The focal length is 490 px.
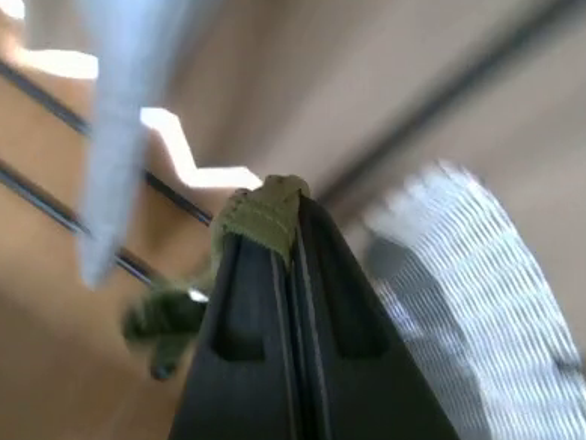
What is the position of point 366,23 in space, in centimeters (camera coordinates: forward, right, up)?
(58.2, 8.5, 22.9)

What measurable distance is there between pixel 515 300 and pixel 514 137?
19.5 centimetres

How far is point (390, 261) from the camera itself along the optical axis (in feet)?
2.353

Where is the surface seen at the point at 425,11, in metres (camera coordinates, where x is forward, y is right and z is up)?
(0.536, 0.139, 0.222)

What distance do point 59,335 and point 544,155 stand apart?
701 millimetres

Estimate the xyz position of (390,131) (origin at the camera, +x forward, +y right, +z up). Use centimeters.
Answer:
(66.2, 12.7, 11.6)

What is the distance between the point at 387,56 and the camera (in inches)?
23.37

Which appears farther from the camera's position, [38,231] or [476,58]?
[38,231]

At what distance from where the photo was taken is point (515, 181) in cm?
63.2

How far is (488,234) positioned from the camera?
620mm

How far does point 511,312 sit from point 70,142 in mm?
730

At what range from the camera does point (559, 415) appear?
56.8 cm

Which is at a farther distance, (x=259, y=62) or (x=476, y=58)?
(x=259, y=62)

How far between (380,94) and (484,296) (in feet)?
0.955

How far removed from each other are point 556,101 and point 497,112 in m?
0.059

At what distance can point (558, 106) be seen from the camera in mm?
539

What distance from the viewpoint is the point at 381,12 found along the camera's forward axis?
56.5cm

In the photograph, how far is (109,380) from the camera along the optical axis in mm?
719

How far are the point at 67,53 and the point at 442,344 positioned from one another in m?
0.787

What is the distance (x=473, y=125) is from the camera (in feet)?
1.974
